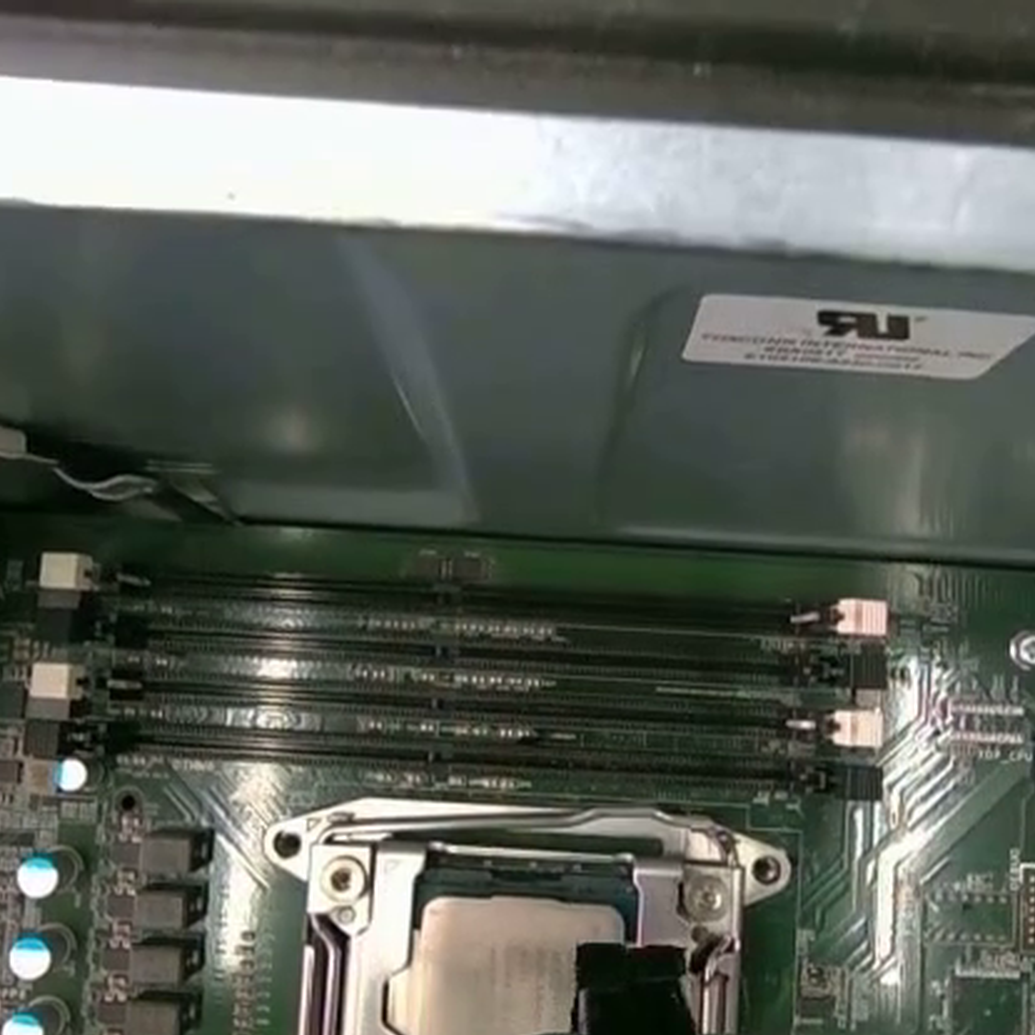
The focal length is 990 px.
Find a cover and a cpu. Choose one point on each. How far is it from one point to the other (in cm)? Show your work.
Cover: pixel (350, 971), depth ≈ 18.6 cm
Cpu: pixel (482, 976), depth ≈ 18.5 cm
Offset across the image ≈ 2.5 cm
Depth offset = 18.6 - 18.5 = 0.1 cm
Straight-line distance = √(offset across the image² + depth offset²) = √(2.5² + 0.1²) = 2.5 cm
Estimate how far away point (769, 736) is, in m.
0.19
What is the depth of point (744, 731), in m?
0.20
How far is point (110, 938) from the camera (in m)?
0.19
